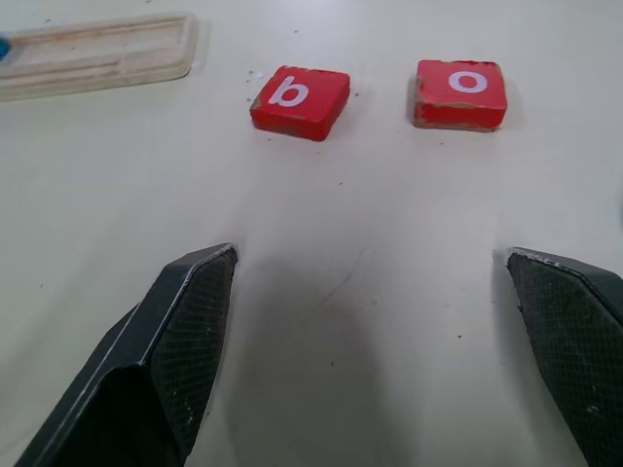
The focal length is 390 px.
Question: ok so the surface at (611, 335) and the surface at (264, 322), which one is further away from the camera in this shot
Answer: The surface at (264, 322).

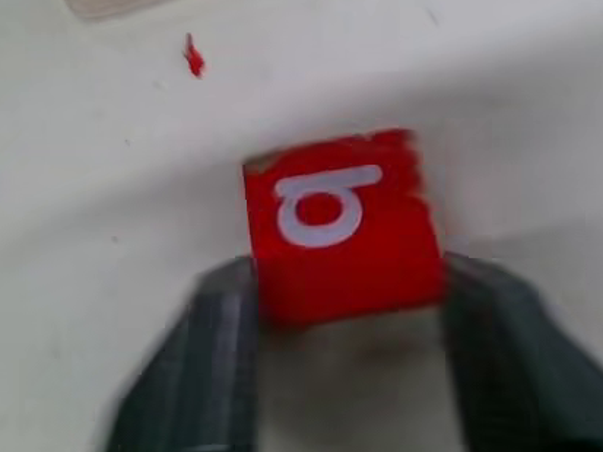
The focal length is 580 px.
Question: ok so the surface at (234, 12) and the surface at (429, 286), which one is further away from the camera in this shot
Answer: The surface at (234, 12).

